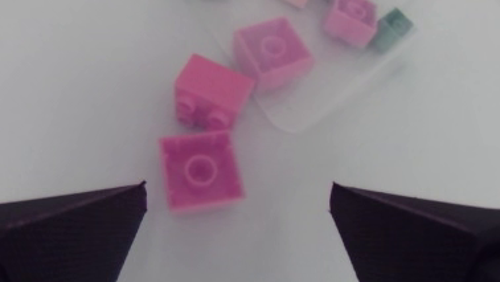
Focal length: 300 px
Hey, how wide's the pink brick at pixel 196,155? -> 3.1 cm
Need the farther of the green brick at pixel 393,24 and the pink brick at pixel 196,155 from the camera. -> The green brick
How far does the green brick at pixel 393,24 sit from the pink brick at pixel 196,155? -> 15.9 cm
